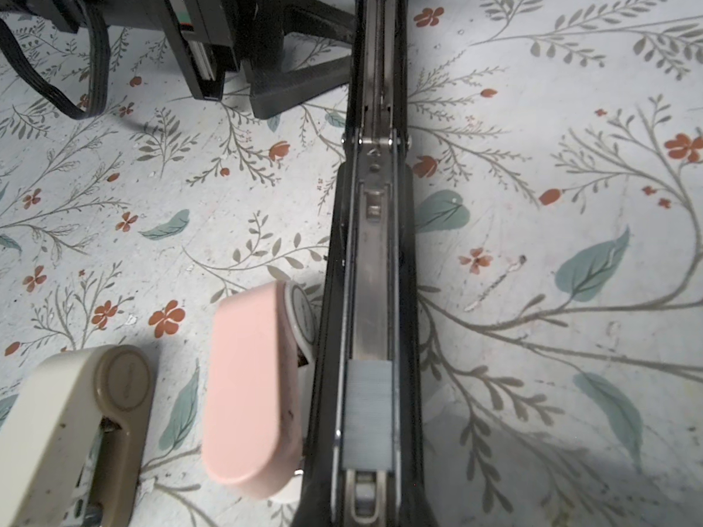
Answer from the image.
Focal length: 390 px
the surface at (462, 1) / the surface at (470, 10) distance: 1.0 cm.
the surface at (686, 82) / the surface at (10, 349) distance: 31.9 cm.
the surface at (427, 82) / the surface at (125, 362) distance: 17.8 cm.
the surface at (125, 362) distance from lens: 14.9 cm.
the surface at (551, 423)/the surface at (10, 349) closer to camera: The surface at (551, 423).
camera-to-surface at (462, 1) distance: 22.1 cm.
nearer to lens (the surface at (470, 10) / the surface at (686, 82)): The surface at (686, 82).
